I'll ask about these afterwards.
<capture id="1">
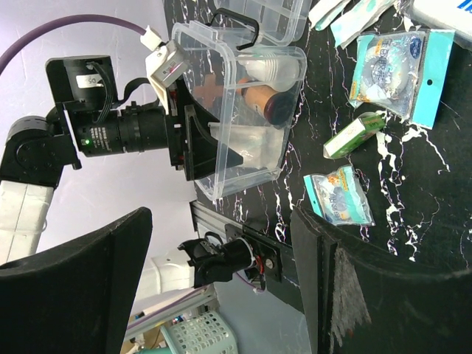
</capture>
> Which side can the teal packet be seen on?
right
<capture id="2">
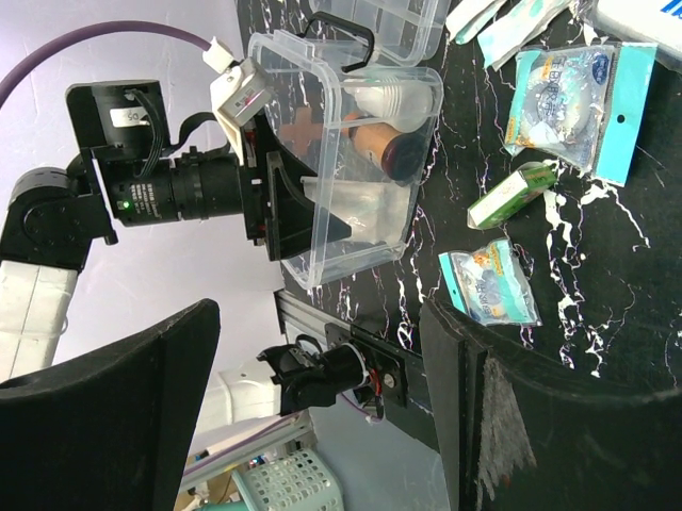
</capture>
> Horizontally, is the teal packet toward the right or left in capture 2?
right
